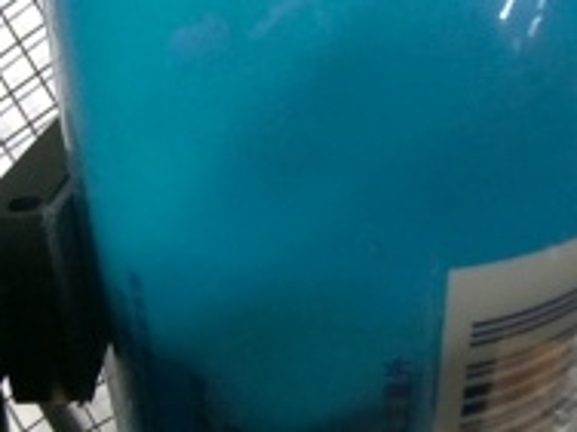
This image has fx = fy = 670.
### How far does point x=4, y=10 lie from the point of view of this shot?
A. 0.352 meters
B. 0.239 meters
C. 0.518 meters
B

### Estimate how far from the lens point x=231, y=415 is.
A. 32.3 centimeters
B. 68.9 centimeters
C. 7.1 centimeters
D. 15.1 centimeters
C

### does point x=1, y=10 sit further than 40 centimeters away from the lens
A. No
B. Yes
A

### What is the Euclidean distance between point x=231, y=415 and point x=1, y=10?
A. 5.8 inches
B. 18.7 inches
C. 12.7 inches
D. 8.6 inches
D

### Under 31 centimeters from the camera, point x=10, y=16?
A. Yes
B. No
A

